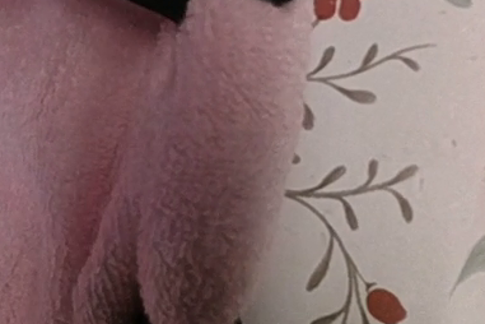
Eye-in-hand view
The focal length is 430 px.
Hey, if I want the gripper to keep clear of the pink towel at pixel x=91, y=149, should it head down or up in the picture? down
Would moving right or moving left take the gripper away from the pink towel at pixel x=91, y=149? right
